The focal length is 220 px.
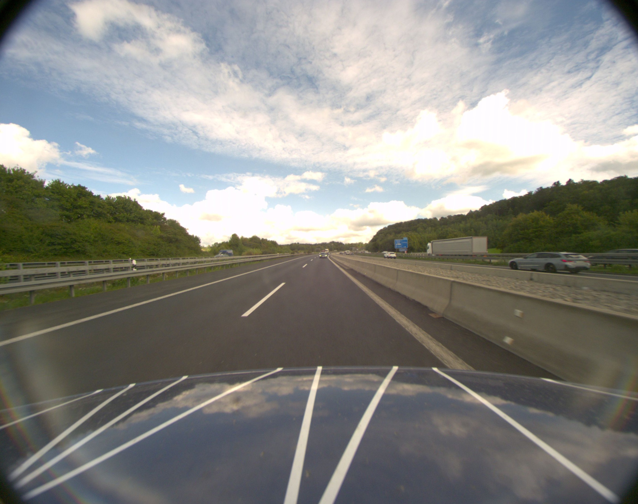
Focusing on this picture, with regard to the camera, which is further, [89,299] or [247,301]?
[89,299]

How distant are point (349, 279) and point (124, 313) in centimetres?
1001

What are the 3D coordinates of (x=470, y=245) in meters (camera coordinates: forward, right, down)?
(38.91, 26.14, -1.49)

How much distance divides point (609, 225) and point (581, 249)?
4687 mm

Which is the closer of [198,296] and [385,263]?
[198,296]

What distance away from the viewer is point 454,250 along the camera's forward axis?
4370 centimetres

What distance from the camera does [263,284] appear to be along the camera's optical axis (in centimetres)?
1192

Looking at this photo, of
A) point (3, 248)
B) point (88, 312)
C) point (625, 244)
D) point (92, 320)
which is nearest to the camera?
point (92, 320)

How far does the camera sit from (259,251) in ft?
120

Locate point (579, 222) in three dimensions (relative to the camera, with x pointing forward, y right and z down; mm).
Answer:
(34555, 39912, -4860)

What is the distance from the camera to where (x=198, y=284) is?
1247 centimetres

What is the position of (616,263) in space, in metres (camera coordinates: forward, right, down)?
(12.29, 16.27, 0.51)

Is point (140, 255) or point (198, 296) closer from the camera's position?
point (198, 296)

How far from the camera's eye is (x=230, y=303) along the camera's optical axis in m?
7.63

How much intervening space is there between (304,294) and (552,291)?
6.99m

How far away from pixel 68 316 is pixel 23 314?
1.70m

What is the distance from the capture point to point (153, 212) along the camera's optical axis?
5830cm

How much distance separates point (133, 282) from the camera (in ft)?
42.5

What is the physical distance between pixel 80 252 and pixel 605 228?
71.7 m

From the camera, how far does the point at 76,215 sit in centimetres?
3470

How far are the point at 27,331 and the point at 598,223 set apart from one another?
56.5m

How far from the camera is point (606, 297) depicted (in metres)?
4.21

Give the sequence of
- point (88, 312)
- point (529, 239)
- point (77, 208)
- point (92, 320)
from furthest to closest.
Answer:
point (529, 239), point (77, 208), point (88, 312), point (92, 320)
